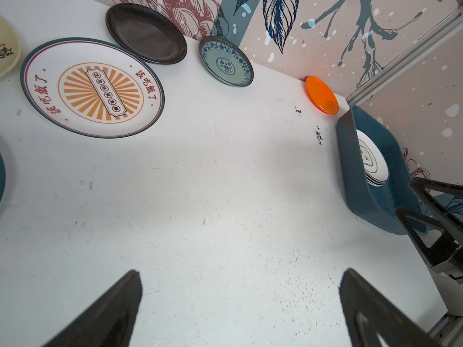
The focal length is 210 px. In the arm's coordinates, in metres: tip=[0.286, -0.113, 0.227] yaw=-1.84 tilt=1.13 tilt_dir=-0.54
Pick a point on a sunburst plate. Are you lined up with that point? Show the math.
Sunburst plate: pixel (92, 87)
Spot straight below the gripper: (148, 298)
Gap right in the picture ~ -0.142 m
Gap up in the picture ~ 0.256 m
Picture right, in the arm's axes = (cos(yaw), sin(yaw)) = (cos(-1.84), sin(-1.84)) = (-0.266, -0.964)
Picture up, in the arm's axes = (-sin(yaw), cos(yaw)) = (0.964, -0.266)
Move = gap right * picture right + gap up * picture up = -0.142 * (-0.266, -0.964) + 0.256 * (0.964, -0.266) = (0.285, 0.069) m
New position = tip + move = (0.286, -0.113) + (0.285, 0.069) = (0.571, -0.044) m
Distance to move = sqrt(0.285**2 + 0.069**2) = 0.293 m
Lined up (within 0.02 m)? 0.293 >= 0.02, so no
